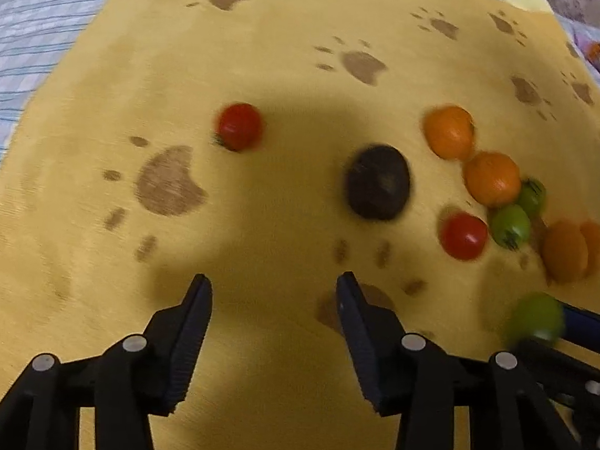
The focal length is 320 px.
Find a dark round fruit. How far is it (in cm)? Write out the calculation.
Position in the image: (378, 181)
Endpoints: (377, 144), (377, 221)
Size in the image = 221 - 144 = 77 px
Real size ≈ 4.0 cm
Depth = focal length * real size / size in the image = 320 * 4.0 / 77 = 16.6 cm
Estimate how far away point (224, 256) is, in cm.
14.9
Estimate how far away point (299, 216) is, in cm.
16.3
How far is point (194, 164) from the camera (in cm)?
17.1
